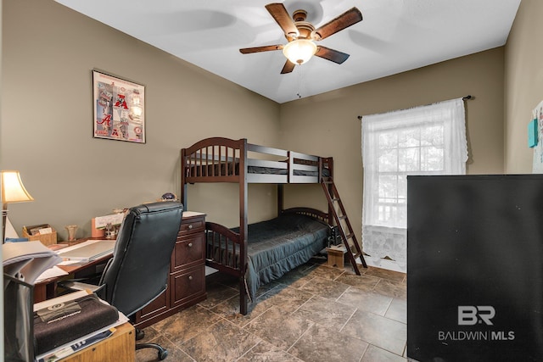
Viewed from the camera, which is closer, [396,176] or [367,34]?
[367,34]

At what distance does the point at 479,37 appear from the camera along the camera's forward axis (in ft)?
8.53

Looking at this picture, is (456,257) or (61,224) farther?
(61,224)

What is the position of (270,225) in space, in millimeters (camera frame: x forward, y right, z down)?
(3893, -19, 686)

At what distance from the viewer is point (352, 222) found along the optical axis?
150 inches

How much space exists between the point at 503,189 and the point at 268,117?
3.93 m

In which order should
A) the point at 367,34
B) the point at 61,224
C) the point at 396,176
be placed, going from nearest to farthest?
the point at 61,224, the point at 367,34, the point at 396,176

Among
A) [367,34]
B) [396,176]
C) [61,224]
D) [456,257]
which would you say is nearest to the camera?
[456,257]

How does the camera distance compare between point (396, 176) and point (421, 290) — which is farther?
point (396, 176)

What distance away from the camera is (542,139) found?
1.43 m

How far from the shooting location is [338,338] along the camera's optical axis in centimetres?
203

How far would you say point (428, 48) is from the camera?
9.21ft

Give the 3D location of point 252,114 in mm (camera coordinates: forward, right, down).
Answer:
(4121, -308, -1083)

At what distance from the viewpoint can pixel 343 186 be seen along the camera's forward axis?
392 cm

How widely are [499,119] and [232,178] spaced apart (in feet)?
9.69

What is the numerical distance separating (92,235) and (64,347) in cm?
152

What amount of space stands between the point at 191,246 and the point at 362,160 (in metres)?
2.56

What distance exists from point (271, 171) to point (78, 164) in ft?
5.96

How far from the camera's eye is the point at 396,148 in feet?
11.0

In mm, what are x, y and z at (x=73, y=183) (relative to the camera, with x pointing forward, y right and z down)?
(2217, -1721, 22)

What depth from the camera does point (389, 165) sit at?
11.1 feet

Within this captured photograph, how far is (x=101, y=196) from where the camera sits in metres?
2.38

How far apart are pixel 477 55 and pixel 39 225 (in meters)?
4.62
